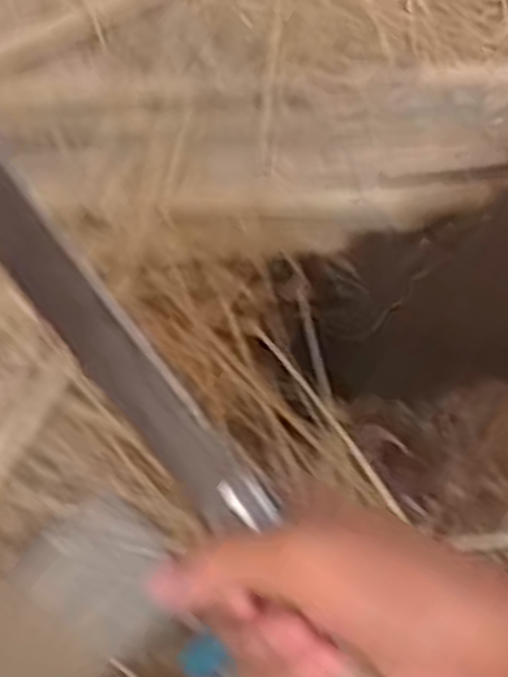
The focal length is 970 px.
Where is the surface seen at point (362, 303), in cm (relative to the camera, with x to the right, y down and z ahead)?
(7.5, -2.3, 66.9)

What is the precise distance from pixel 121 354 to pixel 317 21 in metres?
0.536

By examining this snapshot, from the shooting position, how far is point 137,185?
0.775m

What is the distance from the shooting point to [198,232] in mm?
755

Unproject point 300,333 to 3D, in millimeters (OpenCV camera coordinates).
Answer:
(33, -3, 696)

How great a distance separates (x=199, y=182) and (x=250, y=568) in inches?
18.95

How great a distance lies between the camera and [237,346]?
713 mm

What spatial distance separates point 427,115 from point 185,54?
0.210 meters

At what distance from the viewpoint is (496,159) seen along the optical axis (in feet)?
2.470

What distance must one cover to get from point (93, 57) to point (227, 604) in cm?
59.0

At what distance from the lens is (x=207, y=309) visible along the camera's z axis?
718 mm

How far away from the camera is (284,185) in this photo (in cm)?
77.1

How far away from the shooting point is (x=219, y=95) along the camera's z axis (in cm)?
81.8

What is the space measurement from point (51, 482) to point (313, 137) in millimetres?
345

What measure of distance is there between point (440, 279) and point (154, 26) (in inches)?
15.22

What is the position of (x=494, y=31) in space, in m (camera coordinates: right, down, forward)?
(0.198, -0.251, 0.811)

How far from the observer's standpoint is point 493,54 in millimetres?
815

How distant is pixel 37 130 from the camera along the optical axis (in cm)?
83.3
